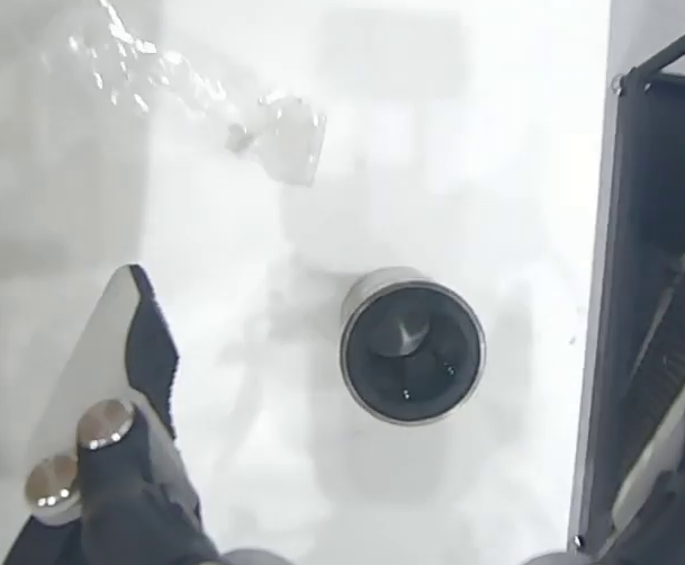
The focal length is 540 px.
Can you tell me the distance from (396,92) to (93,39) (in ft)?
0.445

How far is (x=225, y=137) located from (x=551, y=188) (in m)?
0.154

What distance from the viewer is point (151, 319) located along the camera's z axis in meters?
0.111

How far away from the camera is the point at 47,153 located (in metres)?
0.252

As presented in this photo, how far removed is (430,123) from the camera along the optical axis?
0.245m

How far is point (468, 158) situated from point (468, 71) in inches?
1.62

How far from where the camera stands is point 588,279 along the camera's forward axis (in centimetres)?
25.0

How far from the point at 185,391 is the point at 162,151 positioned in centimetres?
10.9

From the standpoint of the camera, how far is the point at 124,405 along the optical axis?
0.090 meters

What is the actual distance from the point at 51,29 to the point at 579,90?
24.4 cm

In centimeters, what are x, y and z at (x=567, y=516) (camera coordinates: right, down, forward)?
(11.2, 11.9, 26.4)

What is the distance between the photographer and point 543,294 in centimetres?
25.2

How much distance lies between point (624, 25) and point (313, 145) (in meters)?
0.817

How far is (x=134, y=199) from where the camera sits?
0.253 m

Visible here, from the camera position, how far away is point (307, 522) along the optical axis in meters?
0.268

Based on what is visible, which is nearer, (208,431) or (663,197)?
(208,431)

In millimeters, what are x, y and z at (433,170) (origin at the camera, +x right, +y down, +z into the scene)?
(41, -52, 247)

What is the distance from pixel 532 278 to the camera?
0.824 feet

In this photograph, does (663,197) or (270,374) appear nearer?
(270,374)

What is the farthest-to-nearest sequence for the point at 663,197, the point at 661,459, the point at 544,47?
the point at 663,197
the point at 544,47
the point at 661,459

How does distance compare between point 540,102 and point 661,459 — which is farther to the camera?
point 540,102

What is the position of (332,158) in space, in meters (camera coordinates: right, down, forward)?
(-0.006, -0.057, 0.248)

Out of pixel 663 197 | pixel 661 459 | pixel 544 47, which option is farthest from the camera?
pixel 663 197
